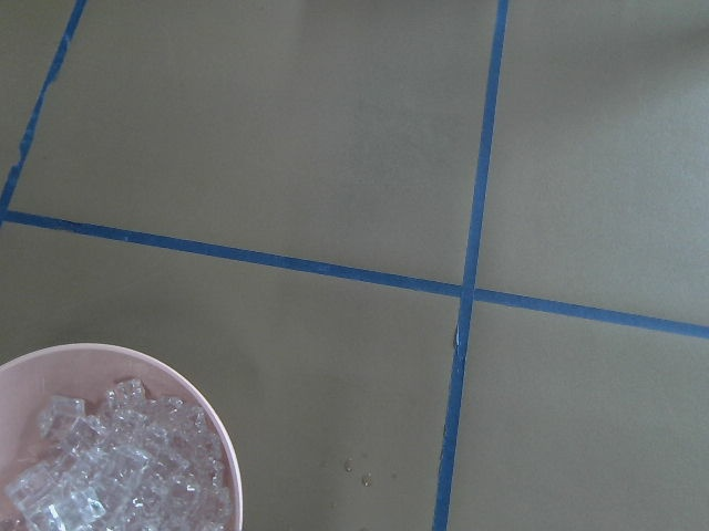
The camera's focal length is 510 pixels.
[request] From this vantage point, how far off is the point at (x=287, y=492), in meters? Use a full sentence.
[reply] In camera coordinates, the point at (x=287, y=492) has a depth of 0.383 meters.
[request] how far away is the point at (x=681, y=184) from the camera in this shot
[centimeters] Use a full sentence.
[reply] Relative to the camera, the point at (x=681, y=184) sits at a depth of 45.1 centimeters.
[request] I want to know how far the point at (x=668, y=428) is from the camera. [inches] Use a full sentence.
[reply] The point at (x=668, y=428) sits 15.7 inches from the camera.
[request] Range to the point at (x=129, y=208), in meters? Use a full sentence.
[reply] From the lens, the point at (x=129, y=208) is about 0.440 meters away.
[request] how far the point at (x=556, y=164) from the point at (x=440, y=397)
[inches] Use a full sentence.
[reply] The real-world distance between the point at (x=556, y=164) and the point at (x=440, y=397) is approximately 9.1 inches.
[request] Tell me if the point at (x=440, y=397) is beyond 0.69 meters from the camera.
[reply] nope
